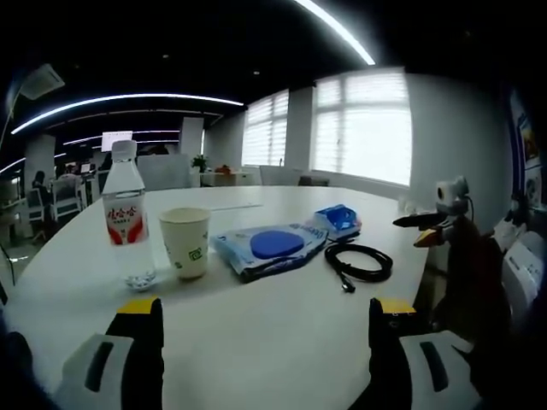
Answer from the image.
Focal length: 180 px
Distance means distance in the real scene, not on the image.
How far would I have to move to get from point (294,231) to point (173,256) in a straight line? Answer in a sentence. The estimated distance from point (173,256) to point (294,231) is 25.5 centimeters.
Distance from camera: which is greater, point (373,160) or point (211,285)? Answer in a sentence. Ranking point (373,160) and point (211,285) by depth, the farther comes out as point (373,160).
How far off is point (388,118) from whoever took this picture? Answer in a sentence. The range from the camera to point (388,118) is 165.3 centimeters.
How far off is point (233,290) from whoever took this picture? Answer in a sentence. From the viewpoint of this photo, point (233,290) is 19.3 centimeters away.
Estimate the camera's range to point (345,159). Answer in a sentence. Point (345,159) is at a depth of 229.8 centimeters.
Along the viewing direction, how far away is point (294,231)? Answer in a sentence. Point (294,231) has a depth from the camera of 38.4 centimeters.
At what distance from the camera does point (173,256) appear? Answer in a sentence. From the lens, point (173,256) is about 19.3 centimeters away.
